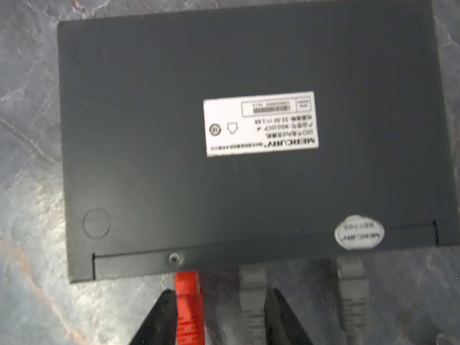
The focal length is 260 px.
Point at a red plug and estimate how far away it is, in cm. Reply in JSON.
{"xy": [187, 305], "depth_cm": 10.7}
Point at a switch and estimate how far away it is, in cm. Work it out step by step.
Position in the image: (246, 57)
Opposite edges: (62, 153), (446, 117)
Apparent span = sqrt((446 - 62)^2 + (153 - 117)^2) = 386 px
Real span: about 16.1 cm
Distance from the camera = focal length * real span / apparent span = 260 * 16.1 / 386 = 10.8 cm
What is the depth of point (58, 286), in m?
0.12
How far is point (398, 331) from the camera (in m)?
0.12
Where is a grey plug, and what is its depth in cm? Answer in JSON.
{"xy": [252, 290], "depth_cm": 11.4}
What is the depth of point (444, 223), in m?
0.10
